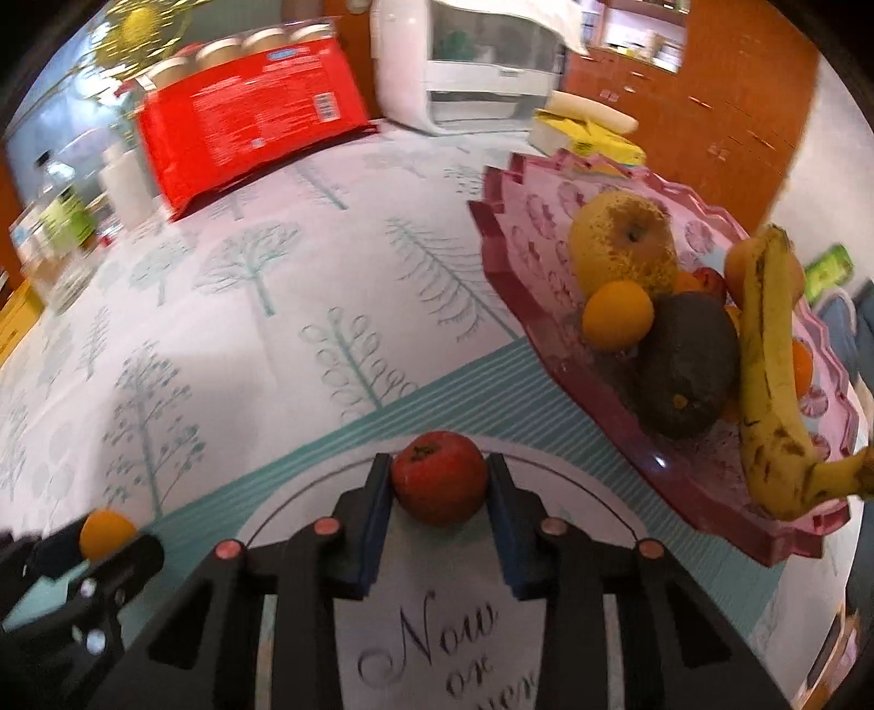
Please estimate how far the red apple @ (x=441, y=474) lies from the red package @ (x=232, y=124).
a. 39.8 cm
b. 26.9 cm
a.
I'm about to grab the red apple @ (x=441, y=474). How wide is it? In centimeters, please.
3.1 cm
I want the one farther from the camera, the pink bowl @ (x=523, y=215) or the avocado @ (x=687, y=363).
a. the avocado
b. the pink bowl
b.
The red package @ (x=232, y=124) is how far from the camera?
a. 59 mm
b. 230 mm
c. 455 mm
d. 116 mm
b.
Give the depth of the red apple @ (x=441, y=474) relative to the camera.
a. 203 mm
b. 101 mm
b.
